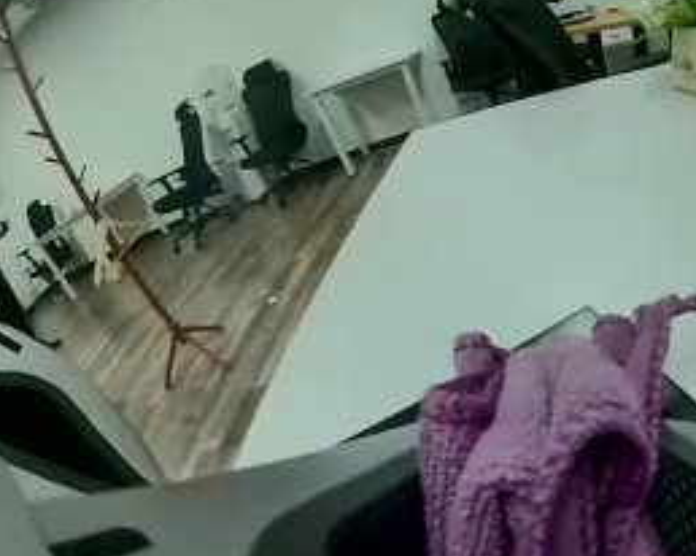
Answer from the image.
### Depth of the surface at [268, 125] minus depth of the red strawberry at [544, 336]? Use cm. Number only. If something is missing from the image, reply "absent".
absent

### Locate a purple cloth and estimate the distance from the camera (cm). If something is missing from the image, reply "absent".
[546, 492], 6 cm

